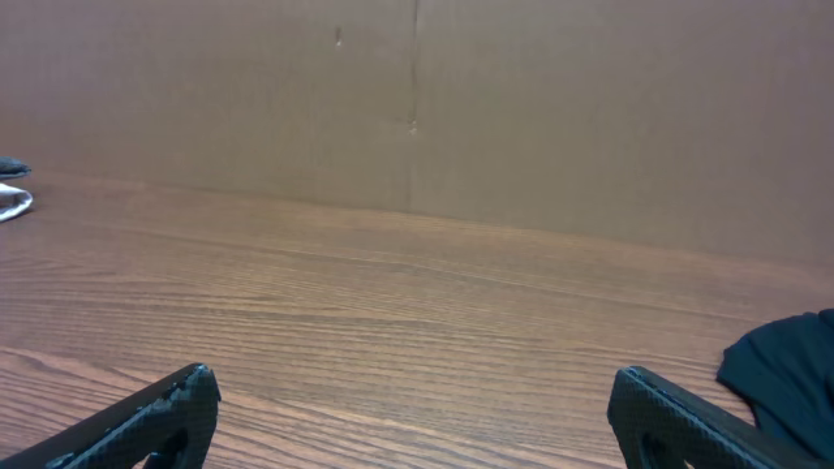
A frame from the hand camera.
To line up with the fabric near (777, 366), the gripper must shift right.
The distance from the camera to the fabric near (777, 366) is 37 cm.
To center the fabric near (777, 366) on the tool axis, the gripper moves 32 cm right and 19 cm down.
